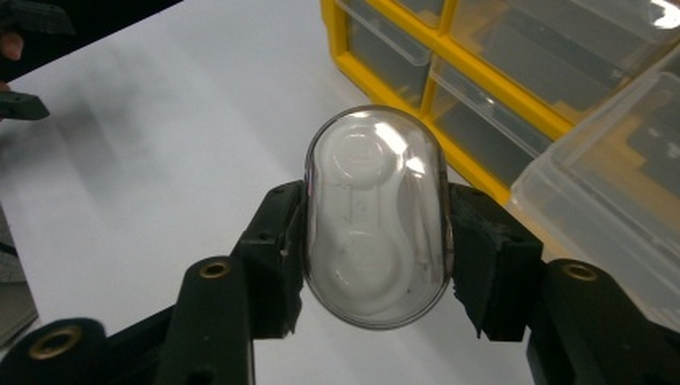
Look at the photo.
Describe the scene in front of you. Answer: Your two black gripper fingers are holding a small clear plastic case with a white interior above a white surface. A yellow-framed organizer with see-through compartments sits at the upper right, with a clear plastic container at the right edge. At the upper left, part of another dark tool or gripper and some fingertips are visible.
Work out how far the yellow organizer at 449,89 is from the camera's viewpoint. Tell me briefly. Answer: It's roughly 265 millimetres from the lens.
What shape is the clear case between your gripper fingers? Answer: It is an elongated oval with rounded ends.
Depth reading at the table at 159,121? Tell me briefly. Answer: About 389 millimetres.
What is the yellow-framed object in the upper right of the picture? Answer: It is a storage organizer with see-through drawers.
